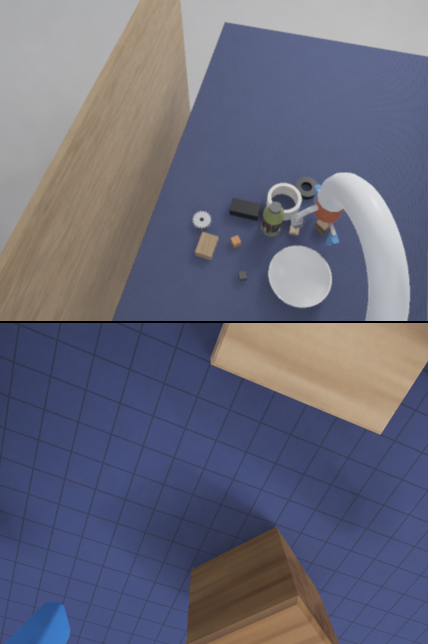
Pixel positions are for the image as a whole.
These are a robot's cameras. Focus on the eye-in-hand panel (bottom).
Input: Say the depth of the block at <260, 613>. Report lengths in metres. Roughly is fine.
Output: That's 0.08 m.
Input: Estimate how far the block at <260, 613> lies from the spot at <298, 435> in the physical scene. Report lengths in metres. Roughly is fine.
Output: Estimated: 0.05 m.
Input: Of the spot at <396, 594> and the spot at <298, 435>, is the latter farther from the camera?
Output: Nope.
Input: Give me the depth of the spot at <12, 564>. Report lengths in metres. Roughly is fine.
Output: 0.12 m, roughly.
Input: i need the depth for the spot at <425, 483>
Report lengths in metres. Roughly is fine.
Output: Maybe 0.10 m.
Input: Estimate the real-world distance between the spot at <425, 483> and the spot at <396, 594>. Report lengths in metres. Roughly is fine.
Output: Roughly 0.04 m in a straight line.
